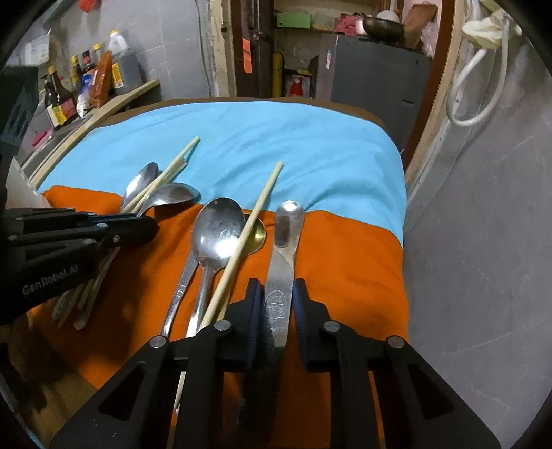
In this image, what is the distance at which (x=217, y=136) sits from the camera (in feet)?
0.646

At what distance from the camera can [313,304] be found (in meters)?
0.094

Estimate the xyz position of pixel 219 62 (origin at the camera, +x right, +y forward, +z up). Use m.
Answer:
(-0.164, 0.477, 0.511)

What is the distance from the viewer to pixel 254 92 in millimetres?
1167

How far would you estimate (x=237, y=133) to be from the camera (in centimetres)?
19.7

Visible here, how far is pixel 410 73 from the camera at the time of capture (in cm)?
60.7

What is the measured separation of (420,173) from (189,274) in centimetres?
83.8

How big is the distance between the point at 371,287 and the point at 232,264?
0.090 metres

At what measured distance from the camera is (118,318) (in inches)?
4.12

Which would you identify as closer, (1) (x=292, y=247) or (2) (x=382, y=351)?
(2) (x=382, y=351)

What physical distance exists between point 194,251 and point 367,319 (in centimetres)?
11.8

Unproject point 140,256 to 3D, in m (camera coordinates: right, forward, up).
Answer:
(-0.098, 0.132, -0.018)

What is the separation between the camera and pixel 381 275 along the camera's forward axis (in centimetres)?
13.1

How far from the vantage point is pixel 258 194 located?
0.534ft

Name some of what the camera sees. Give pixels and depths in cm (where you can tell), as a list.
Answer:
- large spoon (217,230): 13.5 cm
- flat steel butter knife (284,249): 13.6 cm
- gold spoon (255,237): 14.3 cm
- grey wall (483,241)

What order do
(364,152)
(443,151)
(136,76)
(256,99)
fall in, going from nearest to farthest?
(364,152) < (256,99) < (136,76) < (443,151)

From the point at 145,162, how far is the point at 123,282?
5.18 inches
